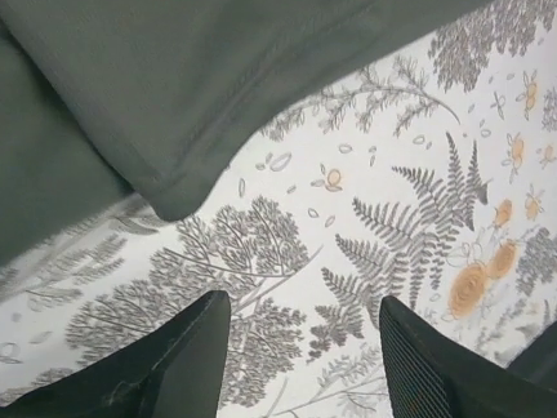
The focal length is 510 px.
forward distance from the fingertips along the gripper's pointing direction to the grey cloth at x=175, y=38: 5.8 cm.
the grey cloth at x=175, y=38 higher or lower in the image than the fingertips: Higher.
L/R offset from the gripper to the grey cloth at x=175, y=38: Left: 3.7 cm.
